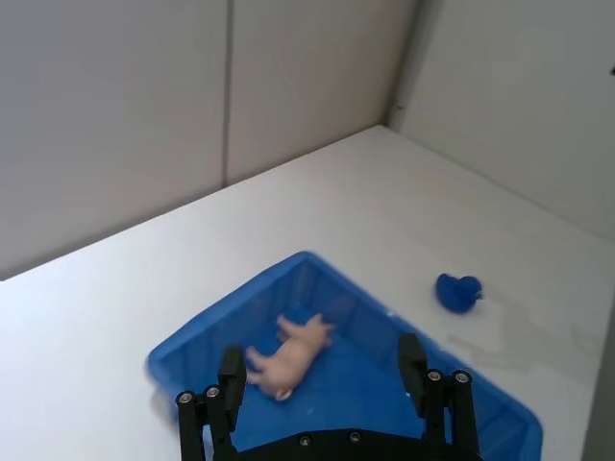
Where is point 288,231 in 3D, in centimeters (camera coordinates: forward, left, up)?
(49.1, 2.6, -0.8)

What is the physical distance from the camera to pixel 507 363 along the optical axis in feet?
1.300

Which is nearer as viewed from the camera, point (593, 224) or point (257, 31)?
point (257, 31)

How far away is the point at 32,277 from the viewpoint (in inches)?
14.22

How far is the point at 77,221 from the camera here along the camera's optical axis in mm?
394

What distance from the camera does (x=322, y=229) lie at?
50.9cm

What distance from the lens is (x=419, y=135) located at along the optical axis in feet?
2.496

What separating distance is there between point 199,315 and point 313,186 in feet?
1.094

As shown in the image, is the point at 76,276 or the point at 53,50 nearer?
the point at 53,50

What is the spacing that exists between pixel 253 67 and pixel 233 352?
394 mm

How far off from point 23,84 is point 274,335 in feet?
0.981

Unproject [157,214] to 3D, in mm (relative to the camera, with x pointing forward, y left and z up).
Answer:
(476, 191, 14)

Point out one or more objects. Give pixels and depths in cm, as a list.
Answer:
- pig (287,355): 32.0 cm
- blue toy (457,292): 42.6 cm
- box (336,298): 35.7 cm

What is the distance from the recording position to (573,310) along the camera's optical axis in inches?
18.67

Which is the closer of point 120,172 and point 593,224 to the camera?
point 120,172

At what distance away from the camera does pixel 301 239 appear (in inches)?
19.06

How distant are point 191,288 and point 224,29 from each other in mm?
282

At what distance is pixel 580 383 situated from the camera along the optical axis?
392 millimetres
